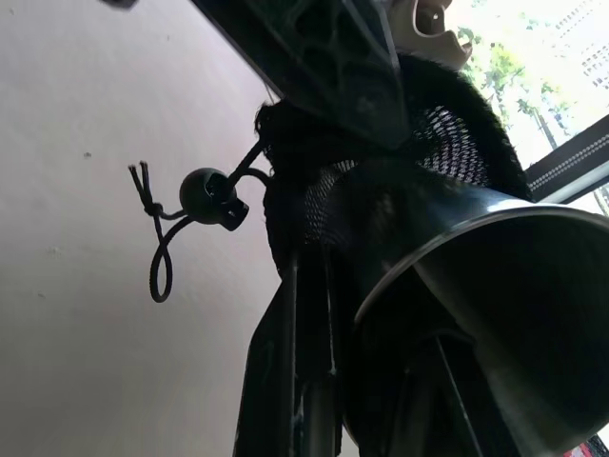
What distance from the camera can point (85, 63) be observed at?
0.689ft

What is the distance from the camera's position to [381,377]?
0.198ft

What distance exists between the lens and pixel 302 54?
0.071 metres

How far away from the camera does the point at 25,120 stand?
6.76 inches

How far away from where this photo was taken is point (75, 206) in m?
0.164

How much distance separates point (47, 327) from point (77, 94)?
0.127m

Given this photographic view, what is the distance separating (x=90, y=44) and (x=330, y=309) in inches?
9.37

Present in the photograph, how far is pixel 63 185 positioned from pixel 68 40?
0.336ft

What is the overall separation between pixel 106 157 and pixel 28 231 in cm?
5.4

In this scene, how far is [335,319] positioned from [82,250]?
134 millimetres

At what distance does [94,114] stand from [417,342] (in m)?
0.203

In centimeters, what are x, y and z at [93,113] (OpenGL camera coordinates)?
(-10.9, 6.1, -19.6)

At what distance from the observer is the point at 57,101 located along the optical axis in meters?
0.187

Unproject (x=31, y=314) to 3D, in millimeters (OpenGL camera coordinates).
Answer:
(-96, -30, -133)

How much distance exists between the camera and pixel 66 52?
206mm

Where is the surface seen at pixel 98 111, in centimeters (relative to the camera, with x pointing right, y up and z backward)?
(-10.8, 6.3, -19.9)

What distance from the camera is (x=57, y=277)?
0.144m

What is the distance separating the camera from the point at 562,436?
7.2 centimetres
